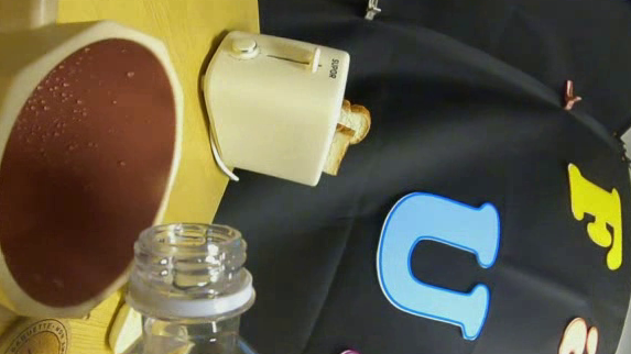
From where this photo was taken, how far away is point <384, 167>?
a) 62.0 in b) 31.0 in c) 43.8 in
b) 31.0 in
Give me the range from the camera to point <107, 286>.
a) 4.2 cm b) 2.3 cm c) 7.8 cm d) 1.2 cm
c) 7.8 cm
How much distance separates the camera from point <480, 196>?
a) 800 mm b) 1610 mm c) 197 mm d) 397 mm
a) 800 mm
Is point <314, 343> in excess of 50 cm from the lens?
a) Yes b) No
a) Yes
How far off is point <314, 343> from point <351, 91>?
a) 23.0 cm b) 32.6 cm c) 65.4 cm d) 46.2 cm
c) 65.4 cm
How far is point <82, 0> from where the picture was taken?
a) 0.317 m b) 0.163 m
b) 0.163 m
